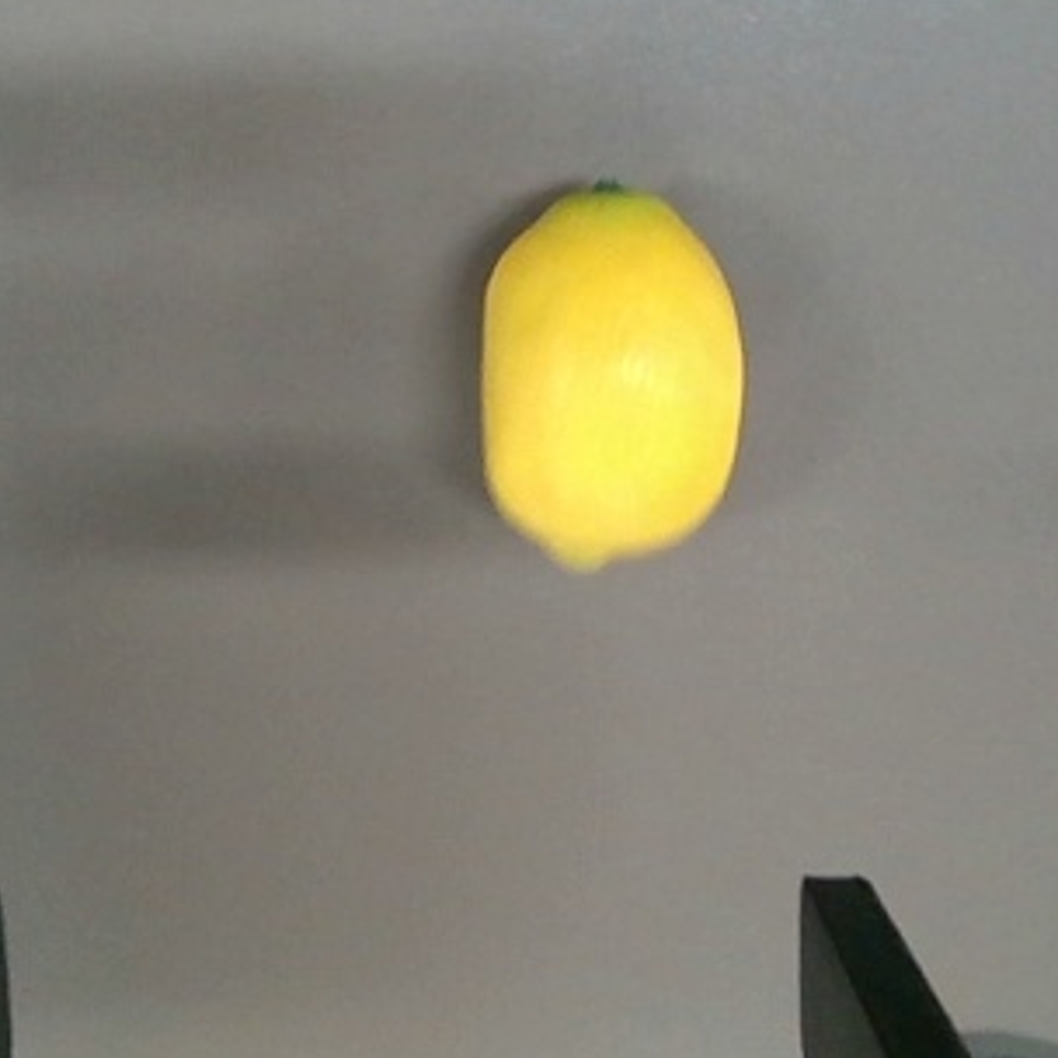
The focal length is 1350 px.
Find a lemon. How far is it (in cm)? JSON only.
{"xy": [610, 321], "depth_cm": 27.8}
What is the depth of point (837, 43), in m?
0.31
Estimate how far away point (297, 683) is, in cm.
36.5
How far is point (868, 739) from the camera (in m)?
0.37
